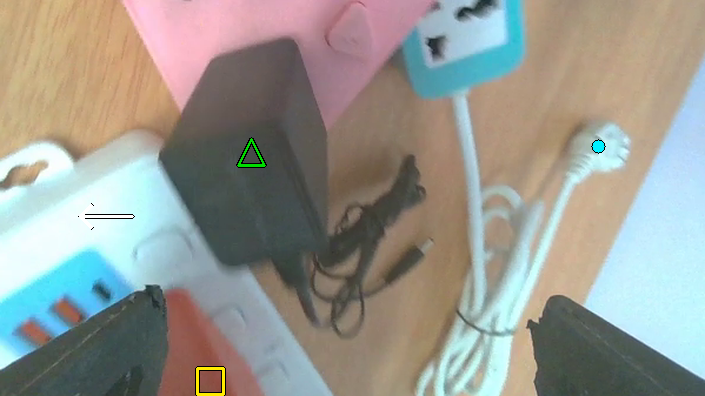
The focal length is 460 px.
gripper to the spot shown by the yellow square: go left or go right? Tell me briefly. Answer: From what I can see, left.
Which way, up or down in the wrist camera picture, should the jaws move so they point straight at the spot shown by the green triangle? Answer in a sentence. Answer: I'd say up.
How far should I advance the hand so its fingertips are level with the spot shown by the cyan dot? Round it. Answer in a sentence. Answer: The spot shown by the cyan dot is 8 inches ahead.
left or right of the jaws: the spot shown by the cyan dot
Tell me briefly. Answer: Right, as far as I can tell.
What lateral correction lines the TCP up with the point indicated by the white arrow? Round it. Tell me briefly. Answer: 3 inches left, approximately.
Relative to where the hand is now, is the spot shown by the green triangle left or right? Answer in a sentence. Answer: It's left for the spot shown by the green triangle.
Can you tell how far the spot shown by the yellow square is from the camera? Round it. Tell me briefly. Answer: About 5 inches.
